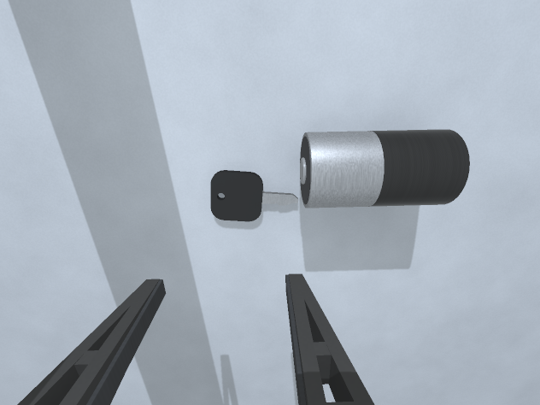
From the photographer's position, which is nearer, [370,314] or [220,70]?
[220,70]

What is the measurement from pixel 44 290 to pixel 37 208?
0.182ft

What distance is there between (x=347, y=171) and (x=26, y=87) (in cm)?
14.3

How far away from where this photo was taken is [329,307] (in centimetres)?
16.5

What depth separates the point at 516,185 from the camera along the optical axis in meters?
0.136

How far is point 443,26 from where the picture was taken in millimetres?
109

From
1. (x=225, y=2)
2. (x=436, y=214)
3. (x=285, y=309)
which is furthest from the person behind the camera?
(x=285, y=309)

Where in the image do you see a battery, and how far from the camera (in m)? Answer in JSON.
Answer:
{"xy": [382, 167], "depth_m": 0.098}

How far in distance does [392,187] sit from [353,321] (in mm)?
110

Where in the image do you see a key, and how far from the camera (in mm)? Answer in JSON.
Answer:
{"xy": [243, 196], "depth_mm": 131}

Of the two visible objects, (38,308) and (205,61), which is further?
(38,308)

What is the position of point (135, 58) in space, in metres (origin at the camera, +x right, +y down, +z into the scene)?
(-0.058, -0.062, 0.110)

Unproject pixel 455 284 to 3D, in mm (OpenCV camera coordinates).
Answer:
(116, 51, 160)

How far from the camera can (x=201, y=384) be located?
7.47 inches

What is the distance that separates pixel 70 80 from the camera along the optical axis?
0.113 m

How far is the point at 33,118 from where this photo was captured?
118 mm

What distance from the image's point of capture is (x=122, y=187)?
13.2cm

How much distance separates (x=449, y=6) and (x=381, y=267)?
12.9cm

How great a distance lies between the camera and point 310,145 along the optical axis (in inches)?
3.90
